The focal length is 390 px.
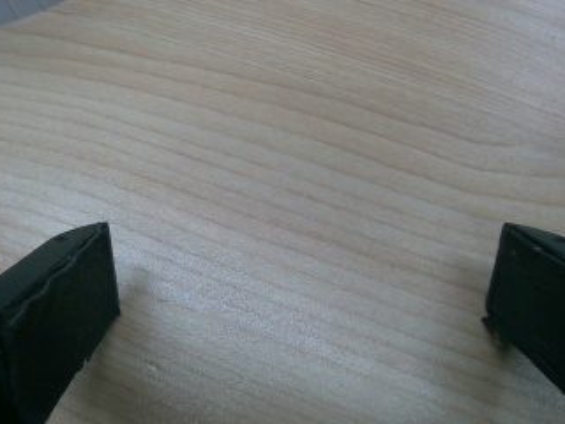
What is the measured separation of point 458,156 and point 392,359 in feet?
0.21

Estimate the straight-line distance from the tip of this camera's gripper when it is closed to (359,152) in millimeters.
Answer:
31

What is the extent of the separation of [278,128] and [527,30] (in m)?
0.10

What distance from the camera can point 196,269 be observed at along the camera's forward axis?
9.8 centimetres

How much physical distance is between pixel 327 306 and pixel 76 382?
0.06 meters

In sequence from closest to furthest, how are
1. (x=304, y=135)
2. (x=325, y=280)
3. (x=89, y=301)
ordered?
(x=89, y=301), (x=325, y=280), (x=304, y=135)

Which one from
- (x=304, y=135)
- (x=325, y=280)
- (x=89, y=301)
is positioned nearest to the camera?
(x=89, y=301)

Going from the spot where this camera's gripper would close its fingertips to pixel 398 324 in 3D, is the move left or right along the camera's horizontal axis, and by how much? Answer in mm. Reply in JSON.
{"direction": "right", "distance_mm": 23}

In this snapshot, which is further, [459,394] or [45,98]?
[45,98]

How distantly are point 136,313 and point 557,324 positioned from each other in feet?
0.28

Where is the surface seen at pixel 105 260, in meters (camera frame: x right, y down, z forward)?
(-0.036, 0.010, 0.077)

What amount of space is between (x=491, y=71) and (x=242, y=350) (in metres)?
0.12

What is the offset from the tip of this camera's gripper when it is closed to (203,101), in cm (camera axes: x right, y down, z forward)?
(-3.0, -4.2, 1.1)

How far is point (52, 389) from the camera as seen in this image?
0.06 metres

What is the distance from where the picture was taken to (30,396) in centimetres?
5.6

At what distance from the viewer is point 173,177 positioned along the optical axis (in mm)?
110

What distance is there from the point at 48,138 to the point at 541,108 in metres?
0.16

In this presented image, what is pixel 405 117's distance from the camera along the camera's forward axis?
12.3cm

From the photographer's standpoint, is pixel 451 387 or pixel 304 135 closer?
pixel 451 387

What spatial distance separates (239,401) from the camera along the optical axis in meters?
0.09

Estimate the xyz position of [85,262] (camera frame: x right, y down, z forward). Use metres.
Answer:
(-0.037, 0.009, 0.071)

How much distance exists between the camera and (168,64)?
0.428 ft

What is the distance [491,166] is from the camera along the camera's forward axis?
115 millimetres

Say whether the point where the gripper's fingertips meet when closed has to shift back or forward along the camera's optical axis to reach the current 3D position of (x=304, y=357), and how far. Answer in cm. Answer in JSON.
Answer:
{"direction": "back", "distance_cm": 2.3}

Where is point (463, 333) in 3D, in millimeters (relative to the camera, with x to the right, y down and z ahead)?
(43, 29, 93)

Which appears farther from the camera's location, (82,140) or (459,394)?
(82,140)

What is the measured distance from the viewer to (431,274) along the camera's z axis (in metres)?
0.10
